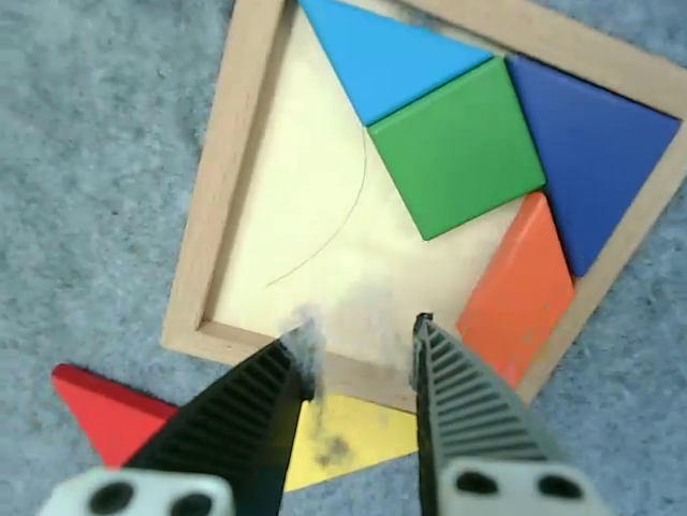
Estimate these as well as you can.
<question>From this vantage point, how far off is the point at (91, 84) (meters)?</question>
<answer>0.121 m.</answer>
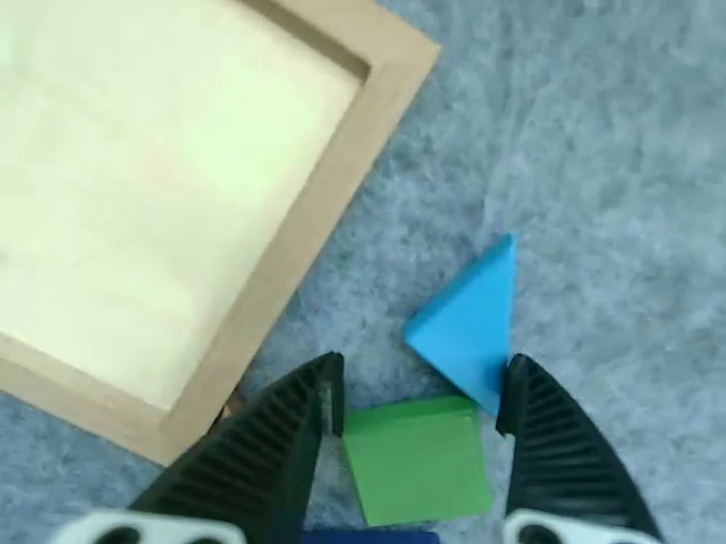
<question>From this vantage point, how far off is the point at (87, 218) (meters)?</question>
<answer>0.120 m.</answer>
